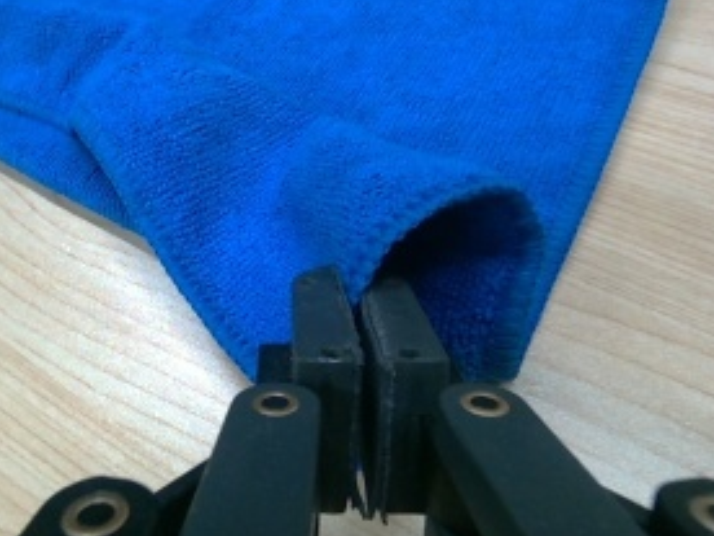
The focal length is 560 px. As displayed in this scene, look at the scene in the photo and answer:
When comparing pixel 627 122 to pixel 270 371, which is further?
pixel 627 122

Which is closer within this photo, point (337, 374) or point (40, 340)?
point (337, 374)

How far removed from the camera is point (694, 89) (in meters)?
0.173

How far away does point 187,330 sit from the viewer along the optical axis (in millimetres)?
144

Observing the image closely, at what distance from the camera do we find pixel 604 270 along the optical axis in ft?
0.474

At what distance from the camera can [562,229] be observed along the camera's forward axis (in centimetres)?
14.9

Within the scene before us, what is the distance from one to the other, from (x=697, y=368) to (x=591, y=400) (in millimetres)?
24

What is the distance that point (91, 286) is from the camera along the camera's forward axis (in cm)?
15.6

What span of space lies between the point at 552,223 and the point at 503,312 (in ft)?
0.158

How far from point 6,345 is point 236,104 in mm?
96

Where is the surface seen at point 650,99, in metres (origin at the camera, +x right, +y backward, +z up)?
(0.084, -0.173, 0.049)

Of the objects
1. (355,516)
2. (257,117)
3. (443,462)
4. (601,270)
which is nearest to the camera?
(443,462)

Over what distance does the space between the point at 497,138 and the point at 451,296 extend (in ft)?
0.223

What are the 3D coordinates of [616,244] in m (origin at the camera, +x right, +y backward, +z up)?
(0.065, -0.148, 0.006)

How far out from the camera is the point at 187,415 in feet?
0.438

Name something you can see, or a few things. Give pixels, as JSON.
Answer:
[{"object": "cloth", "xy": [267, 84]}]

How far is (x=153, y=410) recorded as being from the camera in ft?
0.442

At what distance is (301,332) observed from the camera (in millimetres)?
83
